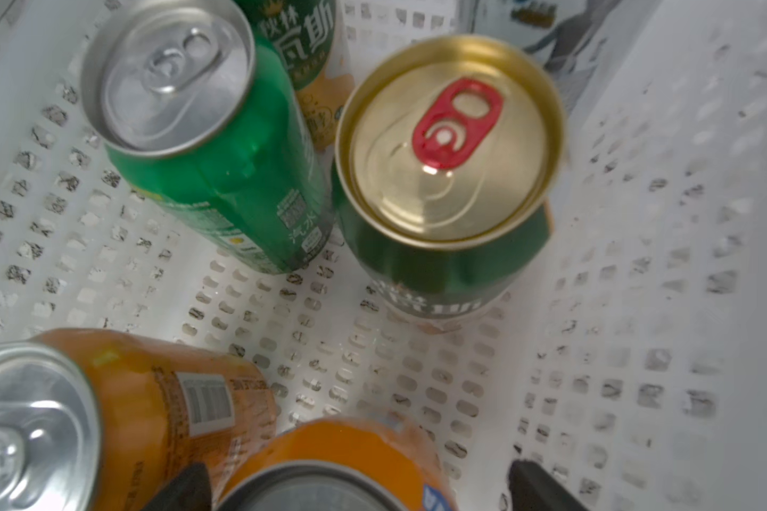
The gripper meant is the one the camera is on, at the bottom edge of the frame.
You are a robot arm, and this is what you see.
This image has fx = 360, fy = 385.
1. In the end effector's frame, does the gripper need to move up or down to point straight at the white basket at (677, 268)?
up
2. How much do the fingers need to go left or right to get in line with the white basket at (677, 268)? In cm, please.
right: 10.2 centimeters
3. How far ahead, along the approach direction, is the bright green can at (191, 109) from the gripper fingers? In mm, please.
46 millimeters
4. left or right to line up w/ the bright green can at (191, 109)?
left
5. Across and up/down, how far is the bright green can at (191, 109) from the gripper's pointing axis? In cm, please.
left: 4.6 centimeters; up: 8.4 centimeters
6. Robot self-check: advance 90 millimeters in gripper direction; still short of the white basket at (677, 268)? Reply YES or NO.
NO
